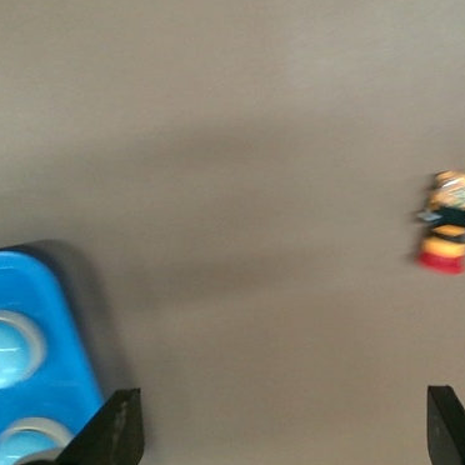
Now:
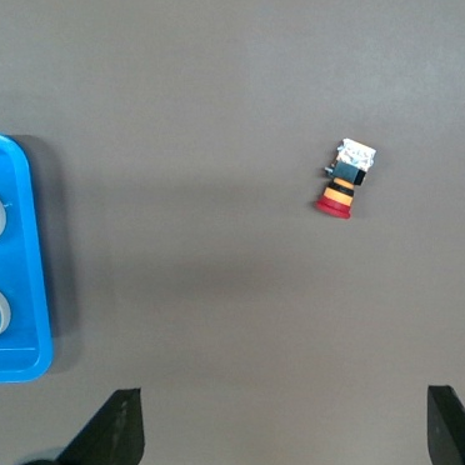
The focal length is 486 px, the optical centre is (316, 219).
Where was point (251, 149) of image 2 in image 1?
[322, 204]
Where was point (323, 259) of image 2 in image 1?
[432, 319]
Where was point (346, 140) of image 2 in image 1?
[444, 175]
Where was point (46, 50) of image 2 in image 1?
[43, 132]
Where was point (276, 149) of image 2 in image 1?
[354, 198]
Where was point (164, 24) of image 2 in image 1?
[182, 69]
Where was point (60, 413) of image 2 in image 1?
out of view
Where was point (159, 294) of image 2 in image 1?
[240, 392]
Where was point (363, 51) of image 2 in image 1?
[447, 52]
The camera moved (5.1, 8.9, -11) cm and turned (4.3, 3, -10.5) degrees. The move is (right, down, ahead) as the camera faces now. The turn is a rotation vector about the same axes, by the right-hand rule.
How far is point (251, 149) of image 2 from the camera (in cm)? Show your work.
Match in image 1: (322, 204)
Lens distortion: small
Without the rotation = (322, 204) rotated by (-4.3, -3, 10.5) degrees = (296, 239)
Shift in y = 239 - 149 = 90 px
Pixels from centre = 239 - 219 = 20 px
Depth = (focal length * move down - pixels from centre * move ahead) / shift = (486 * 8.9 - 20 * (-11)) / 90 = (4325.4 - (-220)) / 90 = 4545.4 / 90 = 50.5 cm
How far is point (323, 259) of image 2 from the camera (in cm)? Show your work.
Match in image 1: (432, 319)
Lens distortion: small
Without the rotation = (432, 319) rotated by (-4.3, -3, 10.5) degrees = (384, 374)
Shift in y = 374 - 259 = 115 px
Pixels from centre = 374 - 219 = 155 px
Depth = (focal length * move down - pixels from centre * move ahead) / shift = (486 * 8.9 - 155 * (-11)) / 115 = (4325.4 - (-1705)) / 115 = 6030.4 / 115 = 52.4 cm
